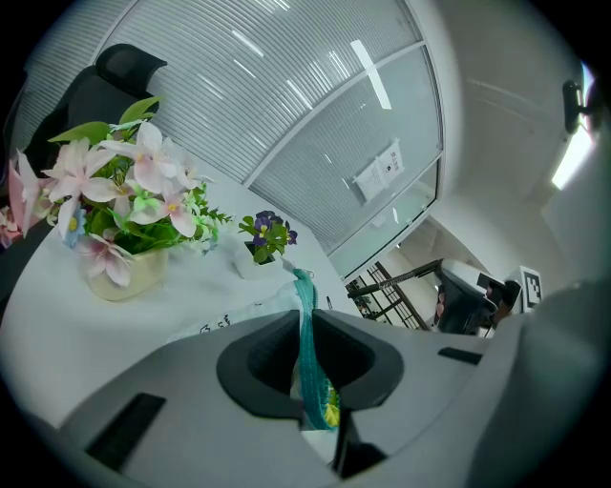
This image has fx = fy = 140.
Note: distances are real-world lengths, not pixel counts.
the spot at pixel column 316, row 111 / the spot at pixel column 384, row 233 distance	177.0cm
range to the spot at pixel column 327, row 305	50.4cm
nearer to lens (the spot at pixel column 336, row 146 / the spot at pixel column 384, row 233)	the spot at pixel column 336, row 146
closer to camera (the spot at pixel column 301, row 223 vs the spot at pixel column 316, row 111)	the spot at pixel column 316, row 111
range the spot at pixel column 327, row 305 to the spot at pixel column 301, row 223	67.3cm
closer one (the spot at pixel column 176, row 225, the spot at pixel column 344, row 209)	the spot at pixel column 176, row 225
